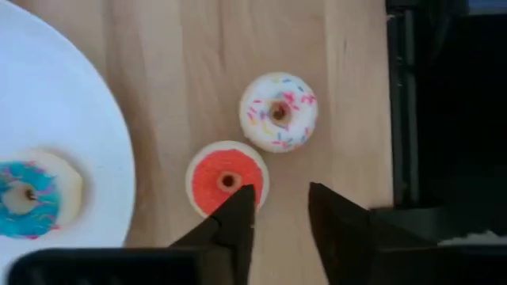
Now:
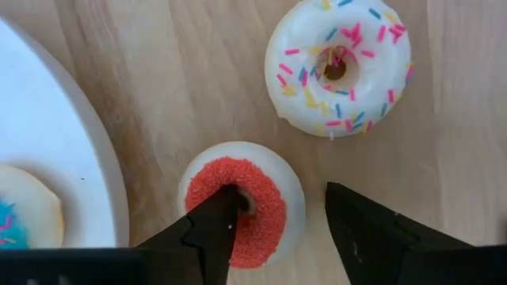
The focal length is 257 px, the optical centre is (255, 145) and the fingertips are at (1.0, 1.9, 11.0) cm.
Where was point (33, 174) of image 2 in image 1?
[63, 158]
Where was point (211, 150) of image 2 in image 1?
[209, 147]
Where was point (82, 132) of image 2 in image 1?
[124, 129]
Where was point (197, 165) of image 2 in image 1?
[199, 156]
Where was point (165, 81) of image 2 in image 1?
[173, 106]
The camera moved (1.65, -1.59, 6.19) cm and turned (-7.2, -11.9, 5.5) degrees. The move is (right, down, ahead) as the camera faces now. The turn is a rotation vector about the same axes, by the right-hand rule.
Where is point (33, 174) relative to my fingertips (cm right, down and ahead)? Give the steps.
In image 1: (63, 158)
Lens distortion: small
With the camera's turn undone = (63, 158) rotated by (7.2, 11.9, -5.5) degrees = (137, 140)
Shift in x = 137 - 33 = 104 px
Pixels from centre = 137 - 255 = -118 px
Depth = (focal length * move right - pixels from centre * move ahead) / shift = (257 * 1.65 - (-118) * 6.19) / 104 = (424.05 - (-730.42)) / 104 = 1154.47 / 104 = 11.1 cm
Right of the camera = (x - centre x) * depth / focal length = (33 - 255) * 11.1 / 257 = -9.6 cm
Down from the camera = (y - centre y) * depth / focal length = (174 - 145) * 11.1 / 257 = 1.3 cm
Offset = (right, down, depth) - fingertips = (-9.6, 1.3, 11.1) - (1.0, 1.9, 11.0) = (-10.6, -0.6, 0.1) cm
Would the fingertips close on that exact spot? no
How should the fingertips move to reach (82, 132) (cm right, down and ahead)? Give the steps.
In image 1: (124, 129)
Lens distortion: small
With the camera's turn undone = (124, 129) rotated by (7.2, 11.9, -5.5) degrees = (182, 108)
Shift in x = 182 - 82 = 100 px
Pixels from centre = 182 - 255 = -73 px
Depth = (focal length * move right - pixels from centre * move ahead) / shift = (257 * 1.65 - (-73) * 6.19) / 100 = (424.05 - (-451.87)) / 100 = 875.92 / 100 = 8.8 cm
Right of the camera = (x - centre x) * depth / focal length = (82 - 255) * 8.8 / 257 = -5.9 cm
Down from the camera = (y - centre y) * depth / focal length = (132 - 145) * 8.8 / 257 = -0.4 cm
Offset = (right, down, depth) - fingertips = (-5.9, -0.4, 8.8) - (1.0, 1.9, 11.0) = (-6.9, -2.3, -2.2) cm
Would the fingertips close on that exact spot? no
